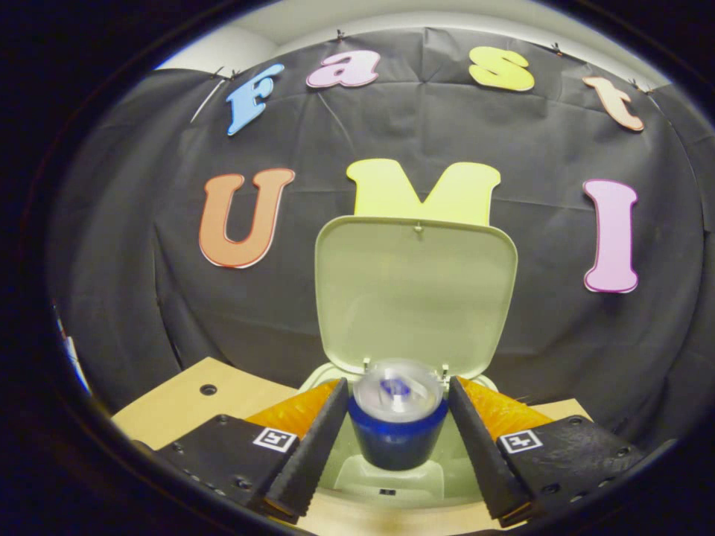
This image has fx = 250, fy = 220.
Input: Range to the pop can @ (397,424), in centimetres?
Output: 10.3 cm
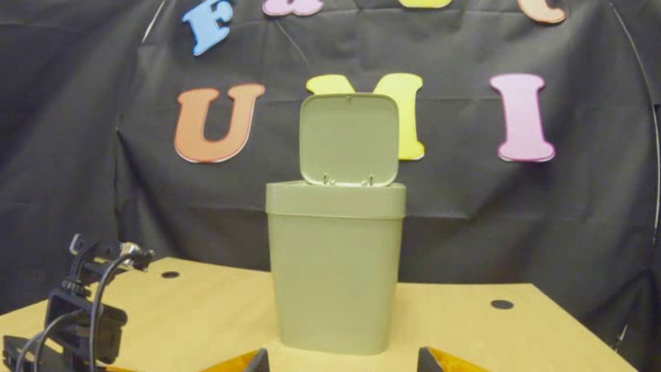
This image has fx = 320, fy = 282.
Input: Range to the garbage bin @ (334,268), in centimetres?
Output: 41.4 cm
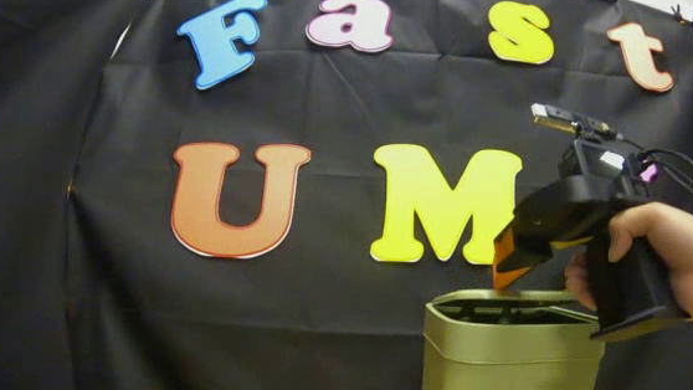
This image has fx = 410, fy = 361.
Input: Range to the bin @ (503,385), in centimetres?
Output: 33.8 cm
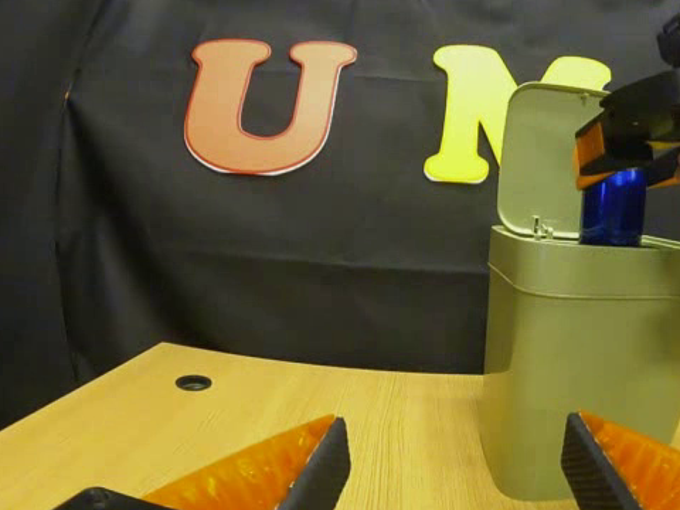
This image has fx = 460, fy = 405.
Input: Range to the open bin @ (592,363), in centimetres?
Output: 32.2 cm
